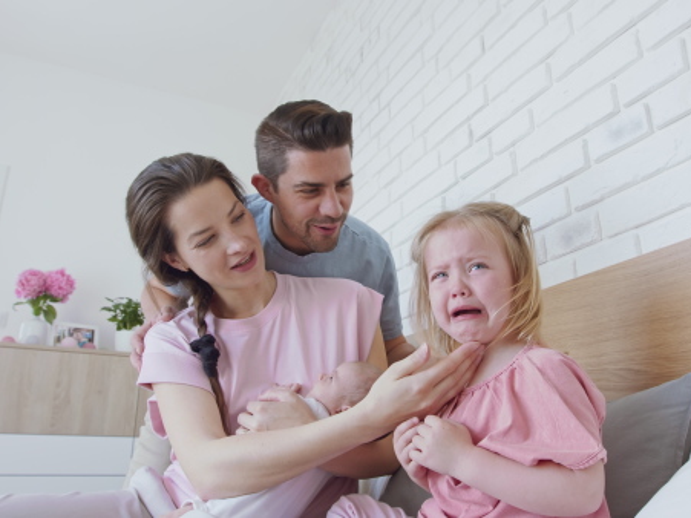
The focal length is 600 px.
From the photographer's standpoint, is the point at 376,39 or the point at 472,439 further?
the point at 376,39

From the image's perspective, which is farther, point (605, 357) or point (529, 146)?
point (529, 146)

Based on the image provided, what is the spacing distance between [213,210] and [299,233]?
13.4 inches

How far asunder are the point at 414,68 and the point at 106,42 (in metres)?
2.34

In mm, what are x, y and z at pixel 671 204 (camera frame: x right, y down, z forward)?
(651, -109, 1161)

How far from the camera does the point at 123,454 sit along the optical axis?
3212 mm

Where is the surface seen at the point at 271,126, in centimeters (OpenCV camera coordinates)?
(-20, -36, 163)

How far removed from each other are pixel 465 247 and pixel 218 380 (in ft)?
1.85

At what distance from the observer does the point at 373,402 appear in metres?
0.94

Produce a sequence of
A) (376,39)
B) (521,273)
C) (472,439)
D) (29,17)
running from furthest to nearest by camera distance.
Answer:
1. (29,17)
2. (376,39)
3. (521,273)
4. (472,439)

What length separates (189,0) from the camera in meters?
3.38

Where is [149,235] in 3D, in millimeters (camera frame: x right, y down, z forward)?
(-418, -51, 1297)

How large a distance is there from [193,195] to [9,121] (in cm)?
321

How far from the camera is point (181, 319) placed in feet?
4.37

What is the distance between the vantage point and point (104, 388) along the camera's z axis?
329 centimetres

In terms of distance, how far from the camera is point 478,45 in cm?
190

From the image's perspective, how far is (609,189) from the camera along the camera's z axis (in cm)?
132

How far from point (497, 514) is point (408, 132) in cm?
177

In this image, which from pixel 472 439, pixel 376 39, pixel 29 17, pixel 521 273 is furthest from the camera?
pixel 29 17

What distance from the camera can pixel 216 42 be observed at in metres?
3.74

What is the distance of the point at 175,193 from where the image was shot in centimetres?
128

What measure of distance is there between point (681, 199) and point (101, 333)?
136 inches

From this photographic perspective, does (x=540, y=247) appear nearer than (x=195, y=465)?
No
